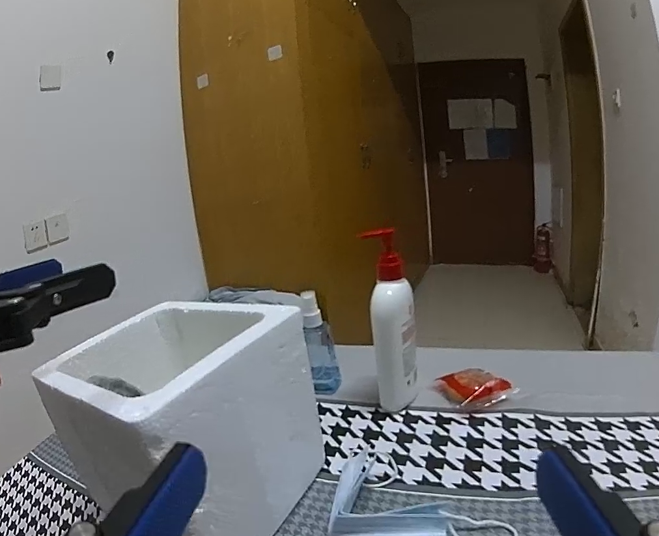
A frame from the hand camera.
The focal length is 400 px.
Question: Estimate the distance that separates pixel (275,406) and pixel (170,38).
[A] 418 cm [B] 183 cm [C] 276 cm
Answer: B

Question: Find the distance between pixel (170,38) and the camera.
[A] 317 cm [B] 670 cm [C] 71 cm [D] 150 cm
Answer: D

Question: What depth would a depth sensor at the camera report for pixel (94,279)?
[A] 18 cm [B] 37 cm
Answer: A

